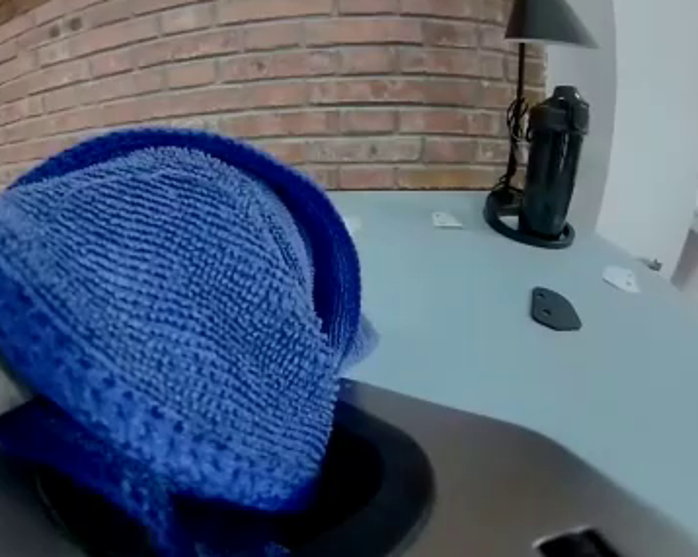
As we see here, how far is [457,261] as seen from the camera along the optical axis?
0.386 meters

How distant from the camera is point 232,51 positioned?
42.4 centimetres

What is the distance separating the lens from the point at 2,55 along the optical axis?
25.5 centimetres

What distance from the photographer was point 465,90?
54.1 centimetres

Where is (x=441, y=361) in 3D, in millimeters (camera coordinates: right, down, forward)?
(76, 67, 253)

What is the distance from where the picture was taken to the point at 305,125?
0.529 m

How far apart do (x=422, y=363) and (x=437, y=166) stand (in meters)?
0.490

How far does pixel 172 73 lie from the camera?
0.419 meters

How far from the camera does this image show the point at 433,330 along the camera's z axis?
0.926ft

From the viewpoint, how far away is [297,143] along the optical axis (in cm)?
54.5

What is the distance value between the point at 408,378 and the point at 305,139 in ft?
1.585

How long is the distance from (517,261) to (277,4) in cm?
58.3

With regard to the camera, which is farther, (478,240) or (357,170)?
(357,170)

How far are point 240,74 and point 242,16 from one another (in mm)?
119

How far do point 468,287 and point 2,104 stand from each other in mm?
1109

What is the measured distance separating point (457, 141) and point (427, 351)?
0.503 m

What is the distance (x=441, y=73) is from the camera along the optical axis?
1.692 feet

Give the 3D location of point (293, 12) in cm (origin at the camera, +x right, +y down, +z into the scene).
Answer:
(-6.7, -48.9, 40.8)

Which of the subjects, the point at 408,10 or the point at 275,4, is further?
the point at 408,10

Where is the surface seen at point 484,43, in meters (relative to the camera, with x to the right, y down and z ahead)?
(0.313, -0.443, 0.495)
